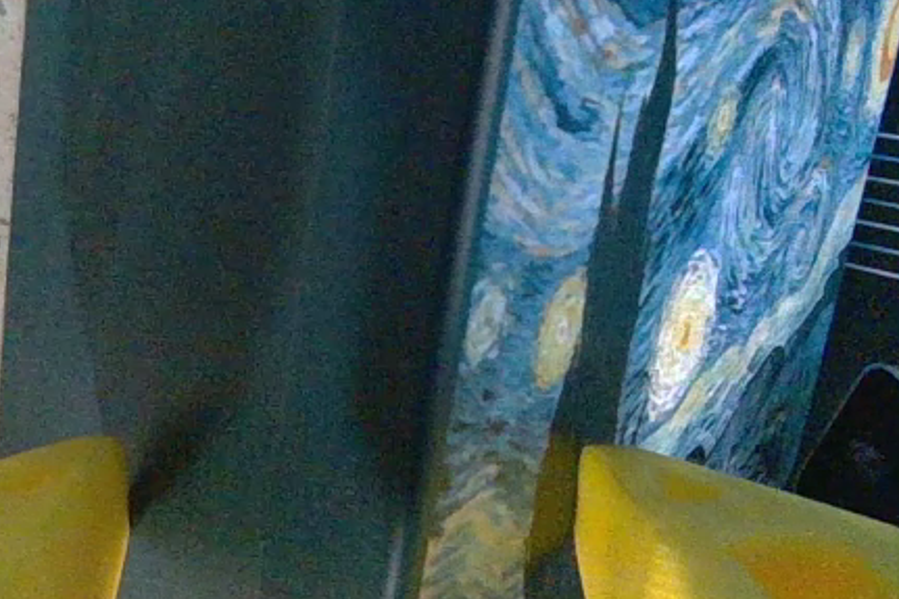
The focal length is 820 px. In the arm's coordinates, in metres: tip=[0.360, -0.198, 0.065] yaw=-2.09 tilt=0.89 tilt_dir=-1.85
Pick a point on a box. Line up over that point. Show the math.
Box: at (299, 103)
Where the gripper would land: (348, 483)
Offset right in the picture ≈ -0.008 m
Offset up in the picture ≈ 0.045 m
Picture right, in the arm's axes = (cos(yaw), sin(yaw)) = (cos(-2.09), sin(-2.09)) = (-0.496, -0.868)
Picture up, in the arm's axes = (-sin(yaw), cos(yaw)) = (0.868, -0.496)
Move = offset right · picture right + offset up · picture up = -0.008 · (-0.496, -0.868) + 0.045 · (0.868, -0.496) = (0.043, -0.015) m
Target = tip + move = (0.360, -0.198) + (0.043, -0.015) = (0.403, -0.213) m
Distance to move = √(0.043² + (-0.015)²) = 0.046 m
Already lined up (within 0.02 m)? 0.046 ≥ 0.02, so no
